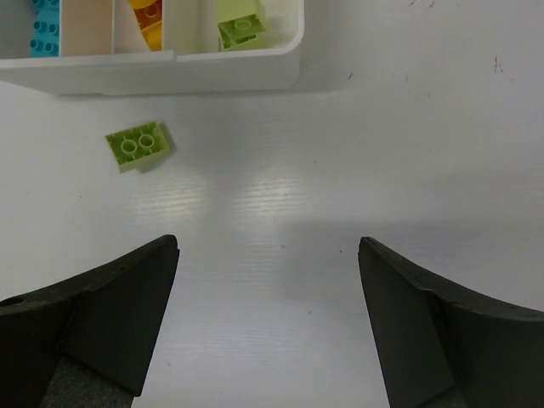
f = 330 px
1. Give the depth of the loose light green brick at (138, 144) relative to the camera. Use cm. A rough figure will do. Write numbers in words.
thirty-one centimetres
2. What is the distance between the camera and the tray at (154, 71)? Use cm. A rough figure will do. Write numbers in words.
twenty-four centimetres
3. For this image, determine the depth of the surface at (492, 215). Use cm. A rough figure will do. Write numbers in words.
twenty-seven centimetres
